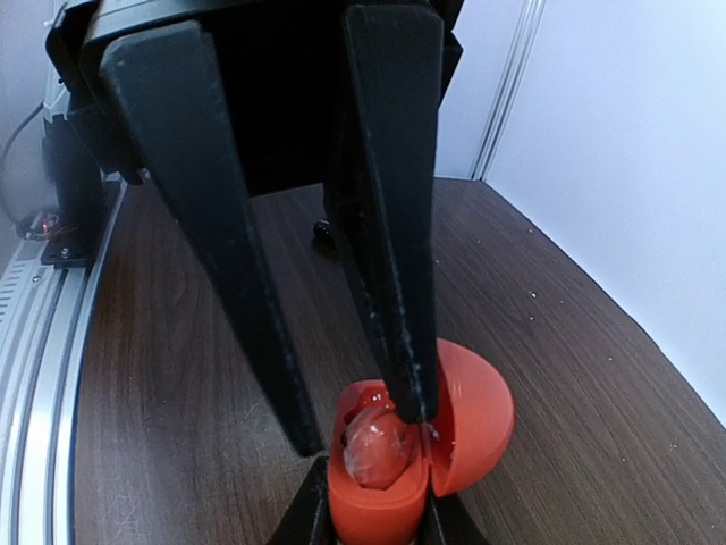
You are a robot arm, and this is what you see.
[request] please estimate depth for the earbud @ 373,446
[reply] 6.6 cm.
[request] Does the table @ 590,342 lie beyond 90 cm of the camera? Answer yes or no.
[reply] No.
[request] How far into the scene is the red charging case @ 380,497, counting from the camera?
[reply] 6.2 cm.
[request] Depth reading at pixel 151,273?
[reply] 36.5 cm.
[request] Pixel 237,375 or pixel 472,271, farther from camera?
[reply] Pixel 472,271.
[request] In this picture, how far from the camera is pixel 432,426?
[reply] 7.4 cm.
